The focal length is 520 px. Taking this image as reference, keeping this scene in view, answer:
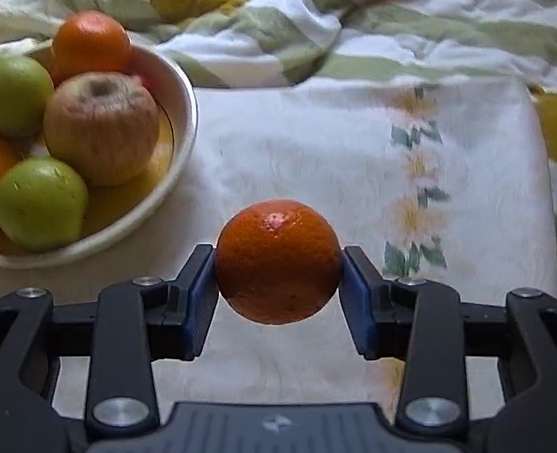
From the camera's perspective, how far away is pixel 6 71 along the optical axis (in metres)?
0.281

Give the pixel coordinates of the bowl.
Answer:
(176, 150)

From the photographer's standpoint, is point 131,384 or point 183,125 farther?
point 183,125

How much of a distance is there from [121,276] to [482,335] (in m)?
0.240

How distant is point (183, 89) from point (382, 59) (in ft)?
1.381

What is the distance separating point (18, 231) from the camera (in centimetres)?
26.3

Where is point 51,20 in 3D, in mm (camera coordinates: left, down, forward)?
(353, -306, 719)

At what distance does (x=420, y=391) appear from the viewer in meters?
0.067

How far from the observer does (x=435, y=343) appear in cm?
7.9

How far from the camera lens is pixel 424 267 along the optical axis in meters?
0.295

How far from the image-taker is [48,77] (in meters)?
0.298

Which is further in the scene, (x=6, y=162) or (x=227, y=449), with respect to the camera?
(x=6, y=162)

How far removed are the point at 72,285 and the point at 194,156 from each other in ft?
0.384

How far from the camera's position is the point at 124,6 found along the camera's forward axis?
28.21 inches

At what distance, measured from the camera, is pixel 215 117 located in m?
0.369

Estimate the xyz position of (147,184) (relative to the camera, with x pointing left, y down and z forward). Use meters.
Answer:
(0.081, -0.025, 0.320)

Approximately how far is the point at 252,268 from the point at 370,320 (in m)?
0.037
